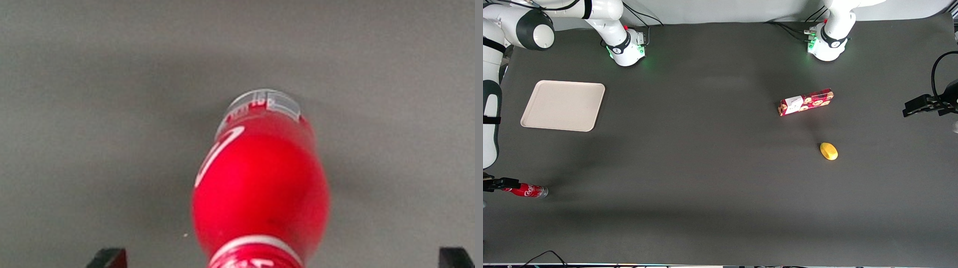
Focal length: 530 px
State the lateral offset of the bottle located at (258, 192) with respect to the gripper tips. Report lengths in cm.

left by 0.7

The bottle located at (258, 192): how far above or below the gripper axis, as the wrist camera sees it? Report lengths in cm.

up by 1.3

Looking down the gripper's axis, how far ahead of the tips is the bottle located at (258, 192)? Report lengths in cm. Number only.

1.8

